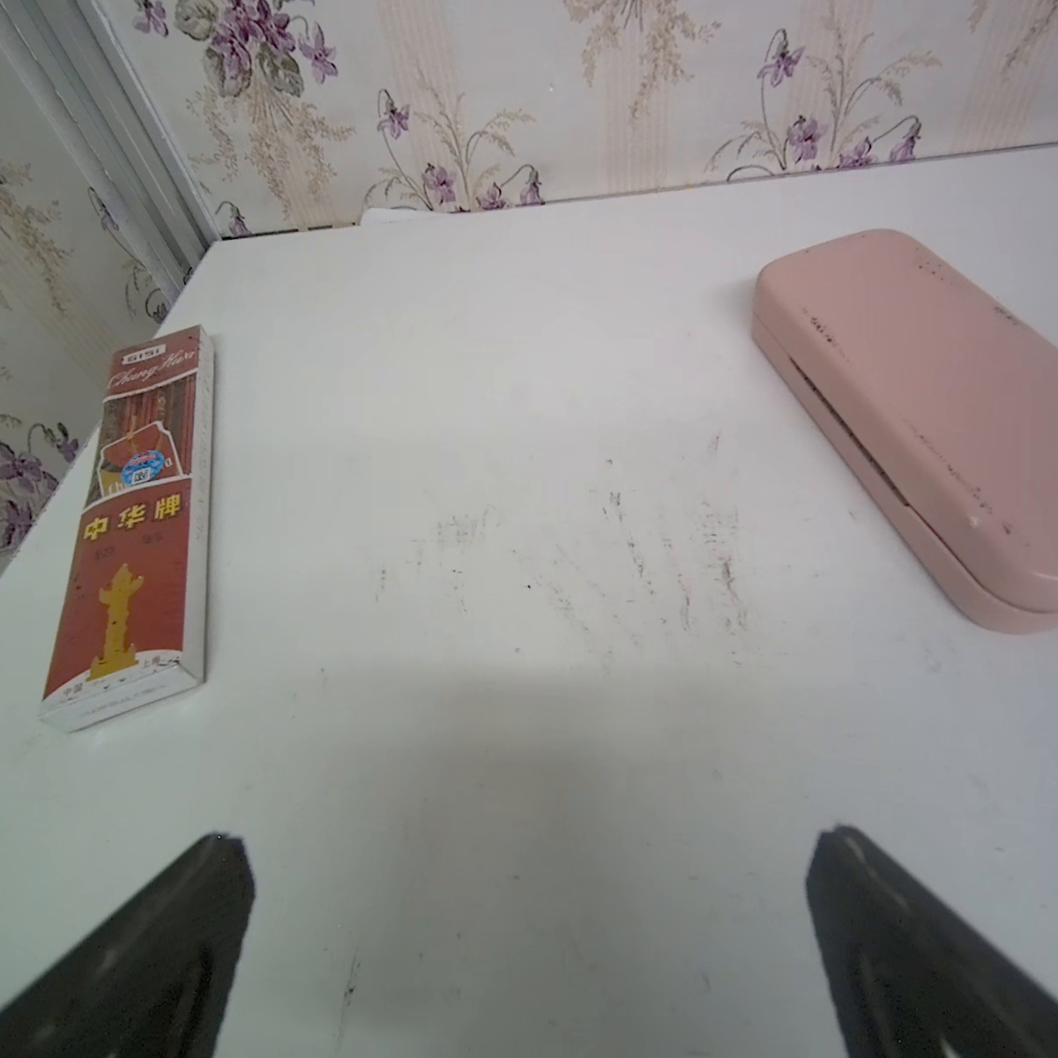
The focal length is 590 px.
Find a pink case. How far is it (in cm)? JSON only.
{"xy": [1055, 509], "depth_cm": 16.9}
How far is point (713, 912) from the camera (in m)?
0.149
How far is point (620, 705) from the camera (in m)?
0.182
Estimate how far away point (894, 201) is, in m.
0.316
